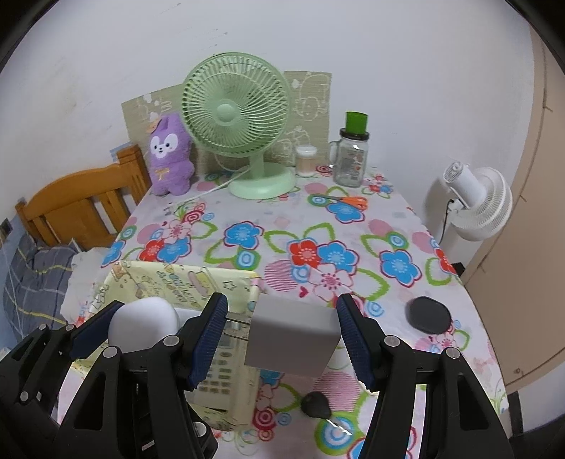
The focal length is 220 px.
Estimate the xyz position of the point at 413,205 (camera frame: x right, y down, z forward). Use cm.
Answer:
(52.6, -10.4, 76.6)

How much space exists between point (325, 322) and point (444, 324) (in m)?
0.259

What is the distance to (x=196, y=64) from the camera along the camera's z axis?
1.372ft

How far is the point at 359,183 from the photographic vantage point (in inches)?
20.61

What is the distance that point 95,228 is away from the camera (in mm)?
662

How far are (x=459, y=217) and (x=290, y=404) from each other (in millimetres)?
770

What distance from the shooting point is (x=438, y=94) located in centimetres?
47.6

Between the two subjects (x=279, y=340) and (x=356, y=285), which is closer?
(x=279, y=340)

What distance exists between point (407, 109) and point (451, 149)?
266 mm

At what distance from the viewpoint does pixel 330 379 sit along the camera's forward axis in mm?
209

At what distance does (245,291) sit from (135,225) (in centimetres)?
39.3

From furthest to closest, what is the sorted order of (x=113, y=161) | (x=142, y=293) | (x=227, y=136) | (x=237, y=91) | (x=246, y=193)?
(x=113, y=161), (x=246, y=193), (x=227, y=136), (x=237, y=91), (x=142, y=293)

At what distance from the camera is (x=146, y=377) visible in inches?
2.18

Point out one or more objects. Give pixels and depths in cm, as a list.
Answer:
- grey rectangular block [291, 340]: 9.8 cm

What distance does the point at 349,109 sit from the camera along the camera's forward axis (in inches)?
21.20

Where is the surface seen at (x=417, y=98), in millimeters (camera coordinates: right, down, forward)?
(415, -415, 497)

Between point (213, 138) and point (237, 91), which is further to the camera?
point (213, 138)

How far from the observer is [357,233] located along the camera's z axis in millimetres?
402
